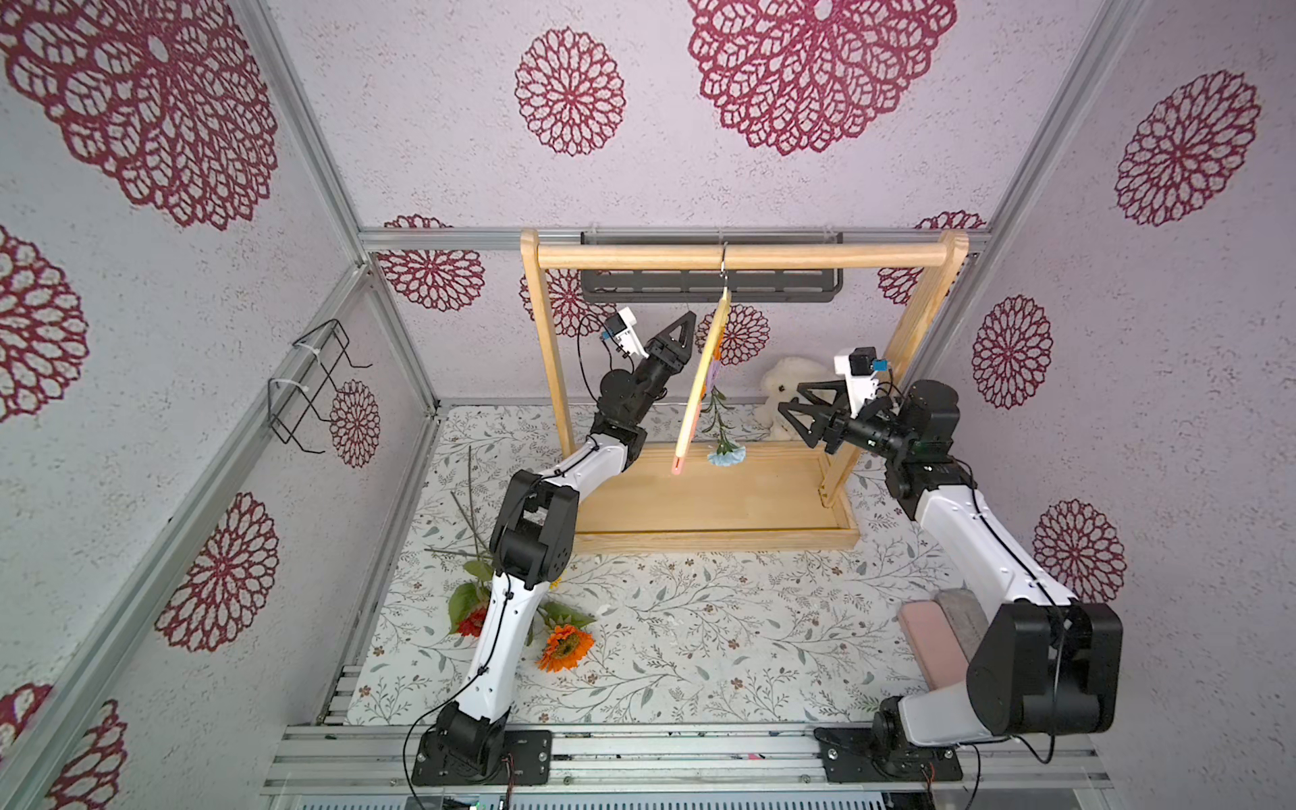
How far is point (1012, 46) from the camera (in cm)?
74.2
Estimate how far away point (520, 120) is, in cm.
80.8
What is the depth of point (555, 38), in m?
0.731
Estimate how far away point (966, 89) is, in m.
0.784
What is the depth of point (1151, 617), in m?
0.679
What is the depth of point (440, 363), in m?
1.185
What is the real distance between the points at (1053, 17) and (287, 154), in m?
1.160
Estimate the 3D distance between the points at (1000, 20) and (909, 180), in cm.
22.2
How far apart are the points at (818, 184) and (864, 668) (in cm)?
84.2
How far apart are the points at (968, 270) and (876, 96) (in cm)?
40.3
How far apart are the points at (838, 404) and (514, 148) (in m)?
0.674
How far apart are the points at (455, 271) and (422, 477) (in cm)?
45.0
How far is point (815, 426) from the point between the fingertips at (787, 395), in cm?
8.0
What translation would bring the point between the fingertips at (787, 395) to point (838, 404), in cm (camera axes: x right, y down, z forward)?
5.2, 1.9, -6.6
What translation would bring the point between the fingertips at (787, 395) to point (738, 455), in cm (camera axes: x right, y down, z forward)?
-4.3, 9.4, 17.9
